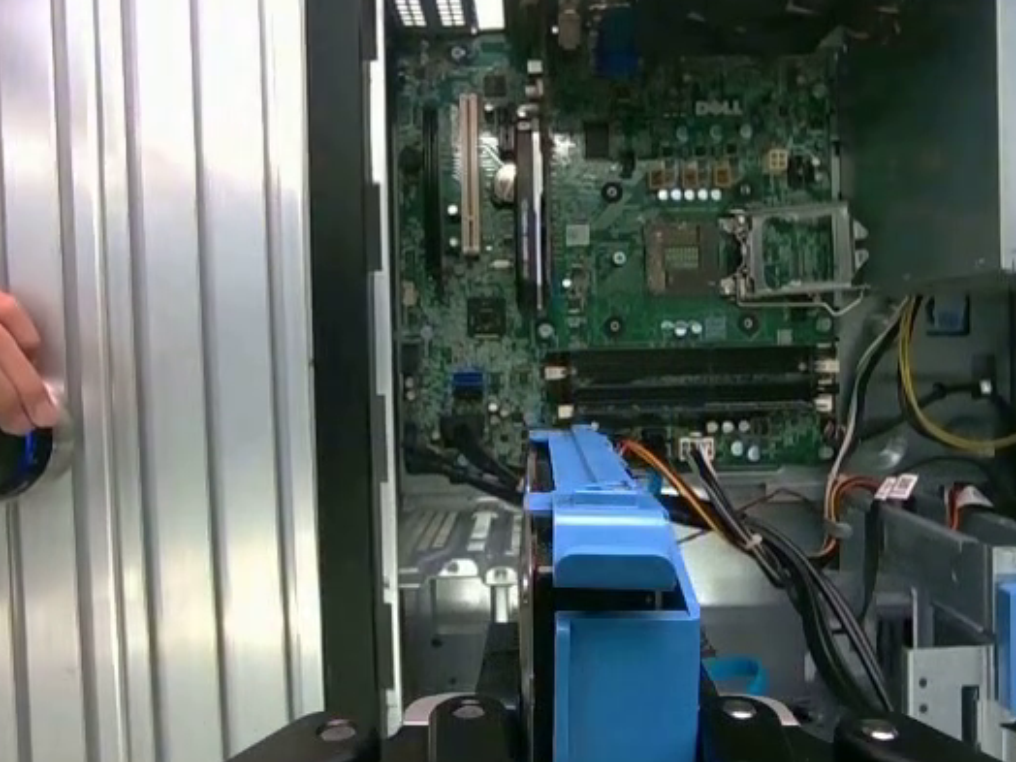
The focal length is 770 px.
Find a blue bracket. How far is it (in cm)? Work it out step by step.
Pixel: (625, 656)
Endpoints: (556, 619), (697, 606)
Apparent span = √((697 − 556)² + (619 − 606)²) = 142 px
Real span ≈ 2.1 cm
Depth = focal length × real span ÷ apparent span = 770 × 2.1 ÷ 142 = 11.4 cm
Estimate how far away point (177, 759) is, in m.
0.449
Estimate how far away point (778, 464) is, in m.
0.437
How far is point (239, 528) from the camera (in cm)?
44.8
